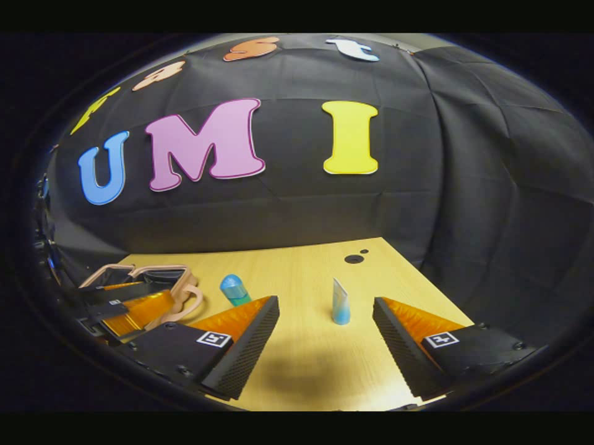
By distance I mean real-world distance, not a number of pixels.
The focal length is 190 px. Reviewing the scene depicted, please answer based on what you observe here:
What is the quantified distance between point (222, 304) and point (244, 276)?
0.121 meters

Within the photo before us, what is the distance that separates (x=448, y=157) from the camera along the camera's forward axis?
45.9 cm

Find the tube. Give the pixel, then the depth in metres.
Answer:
[340, 301], 0.247 metres

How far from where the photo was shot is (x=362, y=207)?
56.2cm

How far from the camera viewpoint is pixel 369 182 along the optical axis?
1.701 ft

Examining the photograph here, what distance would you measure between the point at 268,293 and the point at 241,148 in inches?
16.16

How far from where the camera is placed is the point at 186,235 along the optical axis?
56.7cm

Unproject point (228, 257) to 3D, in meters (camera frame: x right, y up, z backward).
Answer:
(-0.230, -0.125, -0.581)

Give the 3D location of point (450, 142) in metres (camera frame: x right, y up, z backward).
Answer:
(0.526, 0.355, -0.423)

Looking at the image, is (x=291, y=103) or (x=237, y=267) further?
(x=237, y=267)

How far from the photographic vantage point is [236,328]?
87 mm

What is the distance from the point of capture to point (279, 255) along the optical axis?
555 millimetres

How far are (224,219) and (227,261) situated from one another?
0.494ft

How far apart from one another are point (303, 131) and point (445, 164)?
1.704 feet

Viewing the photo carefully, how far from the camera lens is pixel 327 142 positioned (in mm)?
454

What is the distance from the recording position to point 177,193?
48.0 centimetres

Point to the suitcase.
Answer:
(164, 281)

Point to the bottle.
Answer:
[233,289]

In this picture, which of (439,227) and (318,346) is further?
(439,227)
